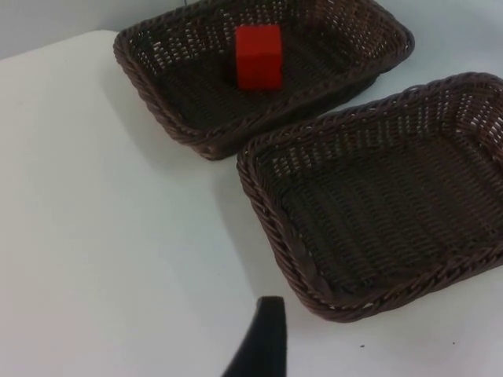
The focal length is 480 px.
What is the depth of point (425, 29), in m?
0.645
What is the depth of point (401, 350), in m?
0.406
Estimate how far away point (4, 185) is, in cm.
49.8
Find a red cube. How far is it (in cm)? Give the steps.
Pixel: (259, 54)
Edge pixels: (259, 26), (259, 89)
Size in pixels = 89 - 26 = 63 px
Actual size ≈ 6.7 cm
Depth = focal length * actual size / size in pixels = 480 * 6.7 / 63 = 51.0 cm
